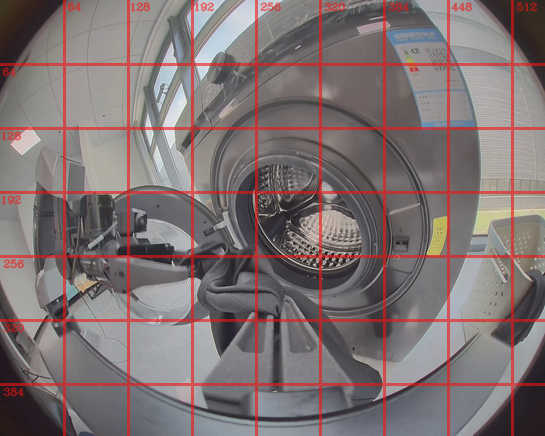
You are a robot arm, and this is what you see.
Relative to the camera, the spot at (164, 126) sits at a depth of 1.881 m.
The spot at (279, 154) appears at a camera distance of 0.213 m.
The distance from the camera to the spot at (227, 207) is 0.381 m.
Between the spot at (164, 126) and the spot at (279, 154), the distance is 2.866 m.
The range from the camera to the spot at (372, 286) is 0.214 m.
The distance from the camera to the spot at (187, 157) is 0.379 m.
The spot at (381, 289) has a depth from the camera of 0.205 m.
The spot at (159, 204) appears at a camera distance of 0.320 m.
